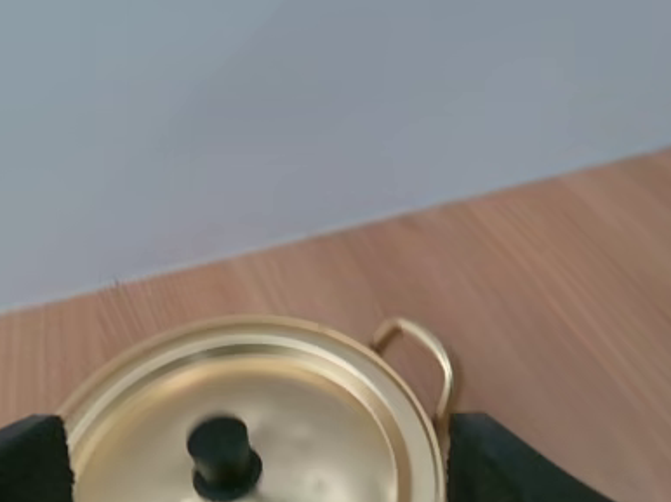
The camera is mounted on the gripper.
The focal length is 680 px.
Looking at the gripper camera image, is the knob narrower than 51mm? Answer yes or no.
Yes
Does the knob have to move left or right to be centred horizontally in the picture?
Right
